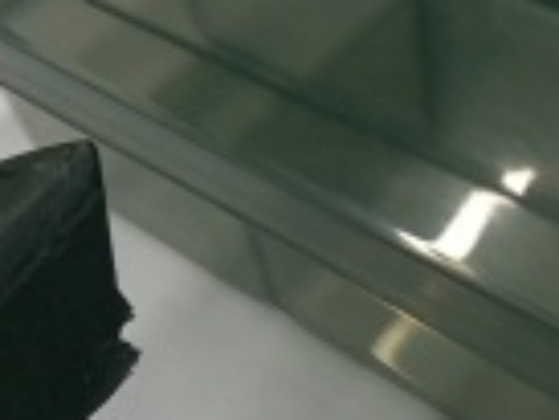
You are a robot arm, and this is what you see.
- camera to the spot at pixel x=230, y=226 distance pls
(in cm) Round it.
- Approx. 14cm
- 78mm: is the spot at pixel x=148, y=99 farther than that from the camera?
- Yep
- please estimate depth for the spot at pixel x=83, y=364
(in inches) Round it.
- Approx. 4in
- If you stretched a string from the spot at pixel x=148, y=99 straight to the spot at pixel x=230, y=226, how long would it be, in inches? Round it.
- Approx. 1in
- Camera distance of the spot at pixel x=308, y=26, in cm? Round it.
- Approx. 14cm
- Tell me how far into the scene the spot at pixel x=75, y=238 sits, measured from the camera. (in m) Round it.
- Approx. 0.09m
